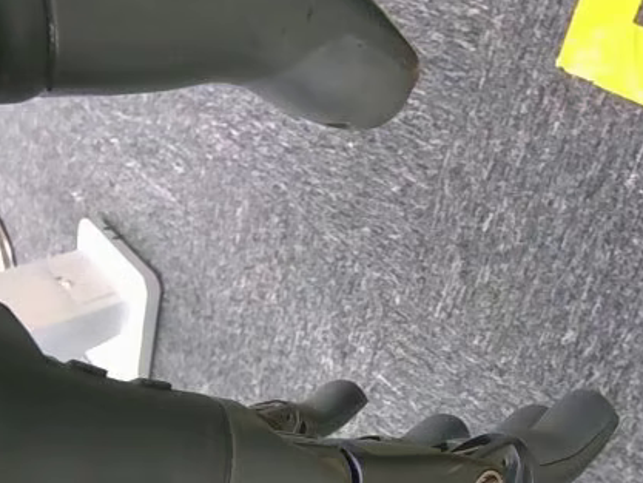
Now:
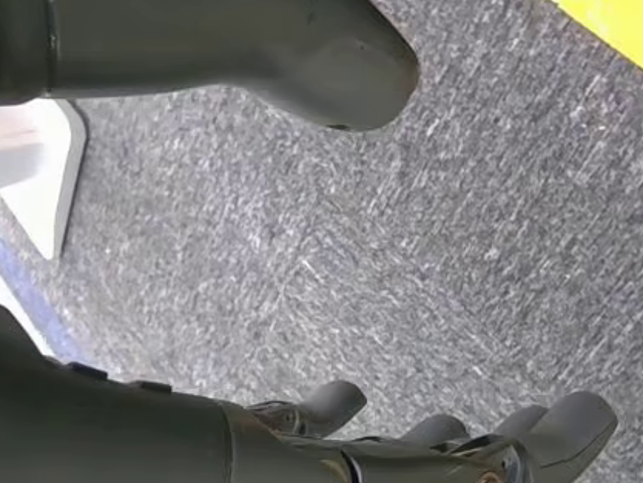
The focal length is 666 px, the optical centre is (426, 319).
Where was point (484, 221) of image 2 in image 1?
[556, 305]
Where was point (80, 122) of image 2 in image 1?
[154, 278]
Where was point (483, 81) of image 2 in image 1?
[531, 168]
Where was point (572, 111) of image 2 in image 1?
[627, 180]
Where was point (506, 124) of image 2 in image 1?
[561, 205]
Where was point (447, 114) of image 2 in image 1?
[501, 207]
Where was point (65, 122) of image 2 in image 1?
[141, 280]
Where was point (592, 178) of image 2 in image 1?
out of view
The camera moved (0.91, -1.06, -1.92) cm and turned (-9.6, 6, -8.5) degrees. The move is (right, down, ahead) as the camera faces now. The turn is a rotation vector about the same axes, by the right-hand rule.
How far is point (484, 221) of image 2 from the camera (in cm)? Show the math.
In image 1: (556, 305)
Lens distortion: small
Corrected for the turn = (556, 305) rotated by (9.6, -6, 8.5) degrees = (495, 208)
Disparity in y = 208 − 221 = -13 px
Pixels from centre = 208 − 319 = -111 px
Depth = (focal length × move down − pixels from centre × move ahead) / disparity = (666 × (-1.06) − (-111) × (-1.92)) / (-13) = (-705.96 − 213.12) / (-13) = -919.08 / (-13) = 70.7 cm
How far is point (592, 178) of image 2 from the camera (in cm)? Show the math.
In image 1: out of view, so can't triangulate
Depth by eye ≈ 62.3 cm
